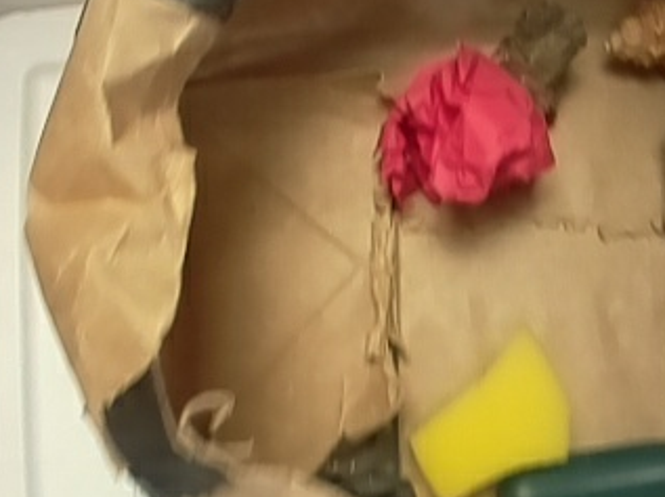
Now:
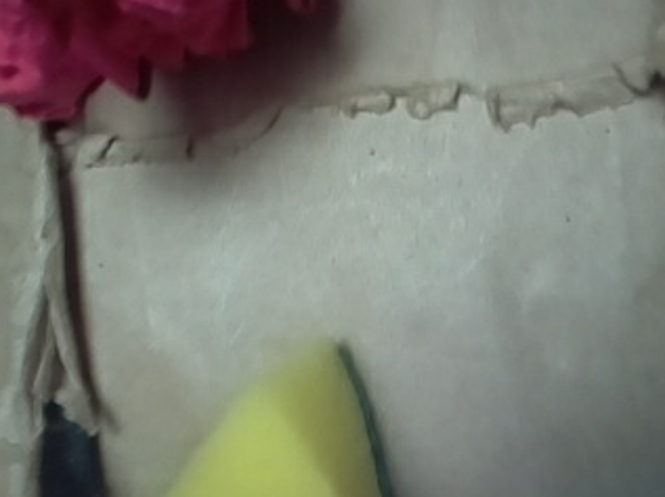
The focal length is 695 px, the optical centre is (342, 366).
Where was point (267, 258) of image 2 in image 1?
[495, 285]
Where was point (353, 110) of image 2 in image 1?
[540, 225]
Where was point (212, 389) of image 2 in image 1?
[463, 344]
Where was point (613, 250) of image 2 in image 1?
[646, 295]
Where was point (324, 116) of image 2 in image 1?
[526, 225]
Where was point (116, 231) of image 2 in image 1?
[417, 265]
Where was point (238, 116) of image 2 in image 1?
[485, 220]
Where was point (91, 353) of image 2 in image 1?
[397, 323]
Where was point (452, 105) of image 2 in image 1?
[583, 230]
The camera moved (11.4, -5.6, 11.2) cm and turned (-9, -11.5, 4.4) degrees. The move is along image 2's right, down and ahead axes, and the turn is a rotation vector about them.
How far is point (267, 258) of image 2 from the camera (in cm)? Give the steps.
In image 1: (495, 285)
Lens distortion: small
Without the rotation = (495, 285) rotated by (9, 11.5, -4.4) degrees = (647, 143)
Shift in x = 647 - 267 = 380 px
Pixels from centre = 647 - 342 = 305 px
Depth = (focal length * move right - pixels from centre * move ahead) / shift = (695 * 11.4 - 305 * 11.2) / 380 = (7923 - 3416) / 380 = 4507 / 380 = 11.9 cm
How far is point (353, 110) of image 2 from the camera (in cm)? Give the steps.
In image 1: (540, 225)
Lens distortion: small
Without the rotation = (540, 225) rotated by (9, 11.5, -4.4) degrees = (699, 66)
Shift in x = 699 - 353 = 346 px
Pixels from centre = 699 - 342 = 357 px
Depth = (focal length * move right - pixels from centre * move ahead) / shift = (695 * 11.4 - 357 * 11.2) / 346 = (7923 - 3998.4) / 346 = 3924.6 / 346 = 11.3 cm
